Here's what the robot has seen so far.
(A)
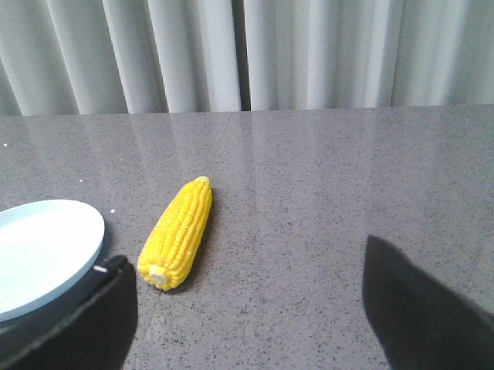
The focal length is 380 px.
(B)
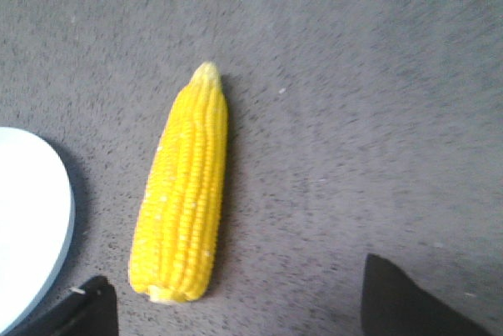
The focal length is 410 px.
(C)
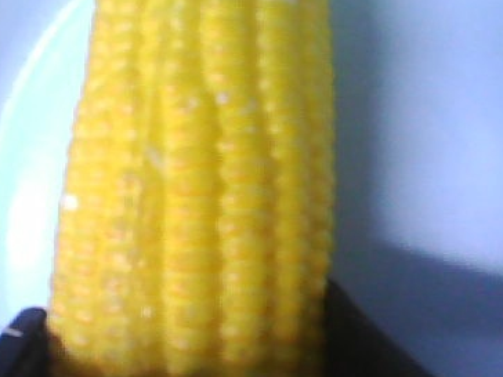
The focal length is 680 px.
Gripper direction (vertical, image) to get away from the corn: down.
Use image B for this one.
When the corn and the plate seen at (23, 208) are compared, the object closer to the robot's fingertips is the corn.
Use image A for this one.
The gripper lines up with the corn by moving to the left.
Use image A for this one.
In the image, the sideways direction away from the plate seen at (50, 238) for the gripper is right.
